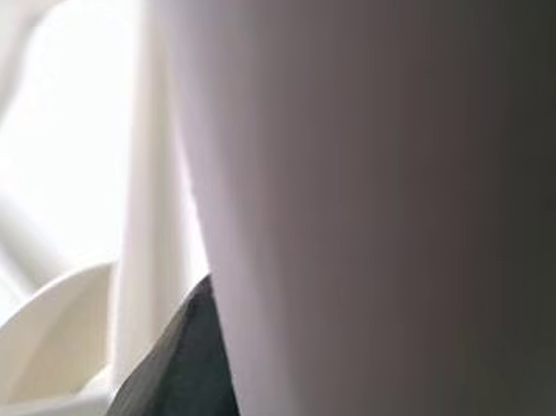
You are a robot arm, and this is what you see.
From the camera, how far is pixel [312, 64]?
about 48 mm

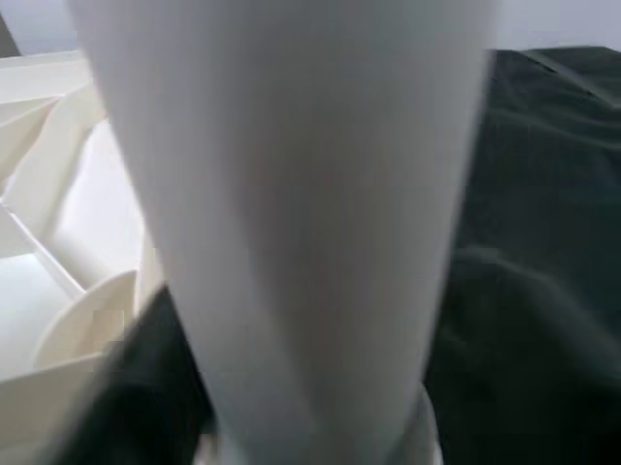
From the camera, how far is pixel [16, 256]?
about 246 mm

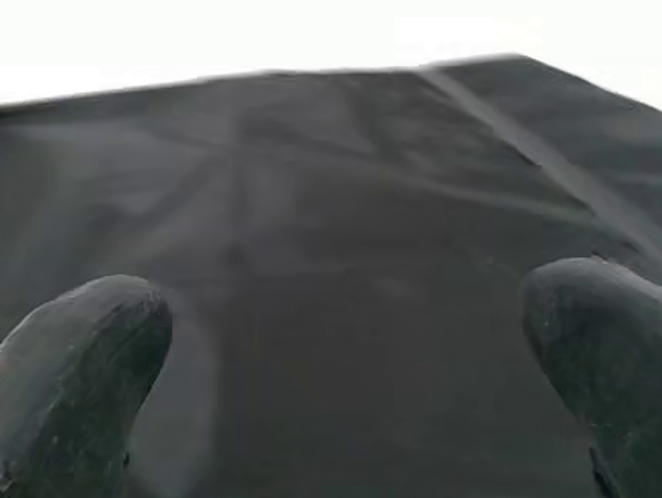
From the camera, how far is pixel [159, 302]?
about 97 mm

